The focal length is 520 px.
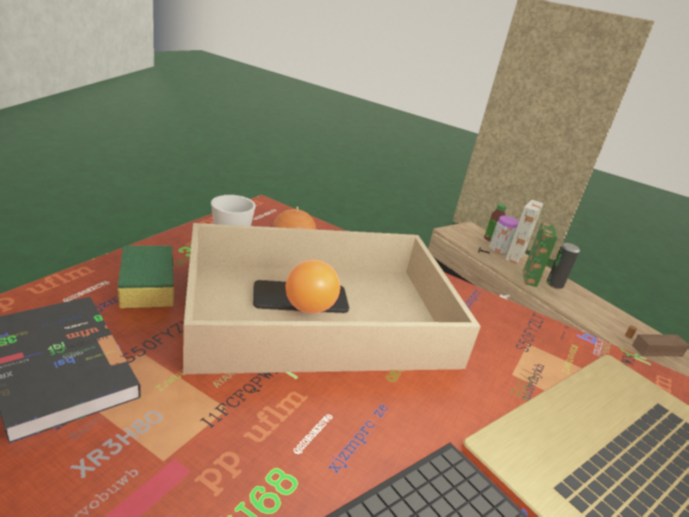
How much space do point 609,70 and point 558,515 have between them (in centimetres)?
233.9

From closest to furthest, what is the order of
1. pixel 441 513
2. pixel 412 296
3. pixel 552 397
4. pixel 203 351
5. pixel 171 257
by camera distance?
pixel 441 513, pixel 203 351, pixel 552 397, pixel 171 257, pixel 412 296

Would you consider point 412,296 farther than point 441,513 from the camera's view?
Yes

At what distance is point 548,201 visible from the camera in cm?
267.9

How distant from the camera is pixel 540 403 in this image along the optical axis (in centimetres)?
67.5

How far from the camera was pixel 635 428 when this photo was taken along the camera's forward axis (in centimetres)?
66.2

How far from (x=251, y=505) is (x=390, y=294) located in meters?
0.440

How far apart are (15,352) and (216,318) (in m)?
0.241

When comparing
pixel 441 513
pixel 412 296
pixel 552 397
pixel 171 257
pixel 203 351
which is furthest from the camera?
pixel 412 296

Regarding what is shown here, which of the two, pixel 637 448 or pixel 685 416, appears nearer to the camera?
pixel 637 448

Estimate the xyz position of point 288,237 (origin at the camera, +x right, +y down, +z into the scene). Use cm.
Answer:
(-9.1, -3.5, 85.3)

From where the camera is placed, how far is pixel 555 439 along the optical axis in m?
0.625

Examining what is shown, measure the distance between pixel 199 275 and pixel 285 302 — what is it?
0.152m

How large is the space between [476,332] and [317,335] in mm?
219

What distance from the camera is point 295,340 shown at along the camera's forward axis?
25.31 inches

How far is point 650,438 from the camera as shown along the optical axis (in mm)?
651

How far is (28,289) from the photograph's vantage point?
2.383 feet

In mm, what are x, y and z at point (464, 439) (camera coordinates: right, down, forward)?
(140, 210, 603)

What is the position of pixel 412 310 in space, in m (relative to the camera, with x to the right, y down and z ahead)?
(0.110, 0.084, 0.833)

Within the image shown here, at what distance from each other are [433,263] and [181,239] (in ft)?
1.448

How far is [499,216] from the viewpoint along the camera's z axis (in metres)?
1.732

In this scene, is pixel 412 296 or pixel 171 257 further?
pixel 412 296

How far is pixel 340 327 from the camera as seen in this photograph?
64.6 centimetres
